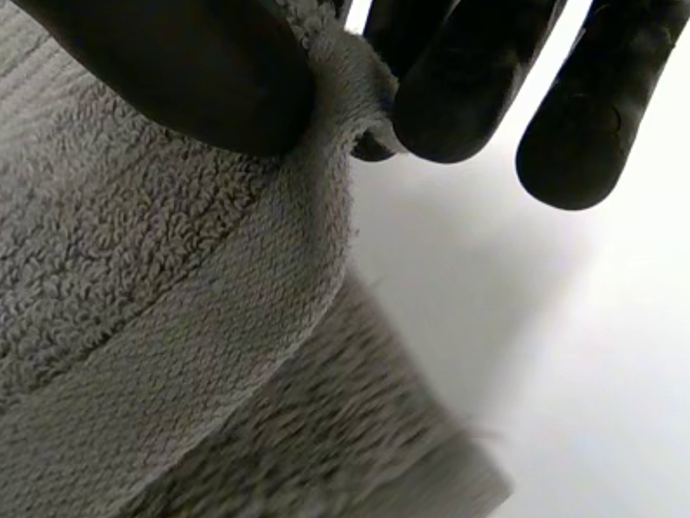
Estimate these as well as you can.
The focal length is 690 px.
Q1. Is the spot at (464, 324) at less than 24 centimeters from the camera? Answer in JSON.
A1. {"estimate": true}

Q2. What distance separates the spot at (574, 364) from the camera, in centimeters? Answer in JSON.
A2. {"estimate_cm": 18.1}

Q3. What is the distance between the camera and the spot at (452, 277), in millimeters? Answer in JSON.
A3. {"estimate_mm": 184}

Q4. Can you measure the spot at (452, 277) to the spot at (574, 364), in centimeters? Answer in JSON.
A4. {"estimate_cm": 3.9}

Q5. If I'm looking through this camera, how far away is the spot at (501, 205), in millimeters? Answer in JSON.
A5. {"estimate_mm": 207}

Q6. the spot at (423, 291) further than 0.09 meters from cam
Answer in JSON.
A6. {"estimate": true}

